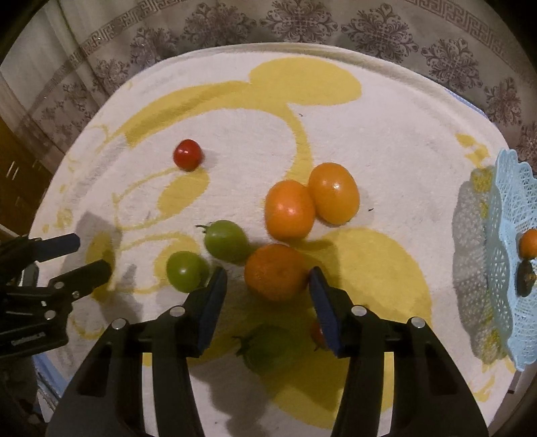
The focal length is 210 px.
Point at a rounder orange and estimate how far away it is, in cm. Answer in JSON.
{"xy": [276, 271], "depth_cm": 11.3}
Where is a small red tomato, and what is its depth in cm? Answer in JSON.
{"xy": [187, 155], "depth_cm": 16.8}
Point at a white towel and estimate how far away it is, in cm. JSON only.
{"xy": [386, 141], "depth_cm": 16.5}
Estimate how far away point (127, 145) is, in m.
0.207
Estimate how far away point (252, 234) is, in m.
0.153
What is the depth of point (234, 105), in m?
0.206
